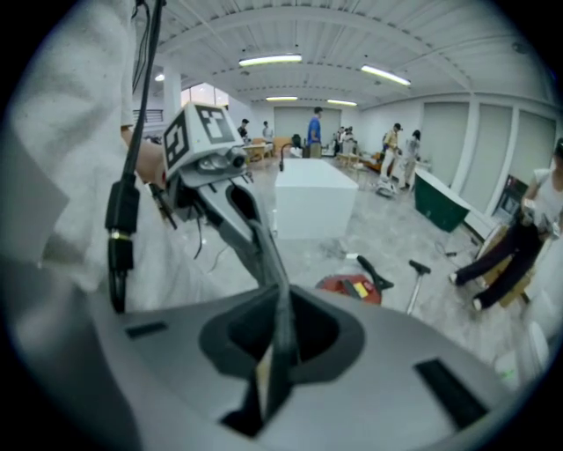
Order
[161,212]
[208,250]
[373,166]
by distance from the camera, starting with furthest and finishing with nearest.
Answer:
[373,166], [161,212], [208,250]

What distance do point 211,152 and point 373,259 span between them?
1.384 meters

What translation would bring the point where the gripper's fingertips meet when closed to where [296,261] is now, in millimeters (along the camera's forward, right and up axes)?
(1014, 105, -281)

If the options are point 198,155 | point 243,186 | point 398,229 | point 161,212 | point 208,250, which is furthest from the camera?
point 161,212

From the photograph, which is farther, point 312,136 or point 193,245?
point 312,136

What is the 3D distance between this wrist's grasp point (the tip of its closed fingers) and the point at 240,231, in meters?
0.073

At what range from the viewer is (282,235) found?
1.345m

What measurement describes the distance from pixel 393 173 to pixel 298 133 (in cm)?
422.5

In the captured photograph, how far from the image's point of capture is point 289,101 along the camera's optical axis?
444.9 cm

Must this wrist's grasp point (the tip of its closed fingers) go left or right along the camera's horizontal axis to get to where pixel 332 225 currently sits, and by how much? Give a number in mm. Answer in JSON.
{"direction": "right", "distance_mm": 474}

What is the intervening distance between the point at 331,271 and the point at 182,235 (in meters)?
1.700

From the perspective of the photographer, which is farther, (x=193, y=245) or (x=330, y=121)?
(x=330, y=121)

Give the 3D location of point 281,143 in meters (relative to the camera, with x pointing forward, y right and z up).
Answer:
(5.635, -0.170, 3.708)

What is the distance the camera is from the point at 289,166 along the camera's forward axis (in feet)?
5.155

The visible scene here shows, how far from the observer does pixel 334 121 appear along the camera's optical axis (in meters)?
4.826

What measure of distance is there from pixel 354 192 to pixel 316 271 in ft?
2.468

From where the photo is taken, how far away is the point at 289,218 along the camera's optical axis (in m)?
1.219

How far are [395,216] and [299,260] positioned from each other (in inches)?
67.28

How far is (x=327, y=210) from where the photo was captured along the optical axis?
1.161m

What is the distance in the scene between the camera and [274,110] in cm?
468.1

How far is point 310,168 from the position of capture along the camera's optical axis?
4.932ft

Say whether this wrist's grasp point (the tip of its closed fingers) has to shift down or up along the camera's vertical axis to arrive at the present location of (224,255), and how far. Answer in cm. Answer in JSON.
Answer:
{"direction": "down", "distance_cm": 25.5}

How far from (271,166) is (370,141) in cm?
452.7

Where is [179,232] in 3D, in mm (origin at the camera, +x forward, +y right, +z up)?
(1449, -1354, -122)

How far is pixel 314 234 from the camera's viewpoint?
1.332 metres

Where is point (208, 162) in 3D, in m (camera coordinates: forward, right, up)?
(0.134, -0.089, 0.070)

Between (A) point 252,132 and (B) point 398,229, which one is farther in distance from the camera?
(A) point 252,132
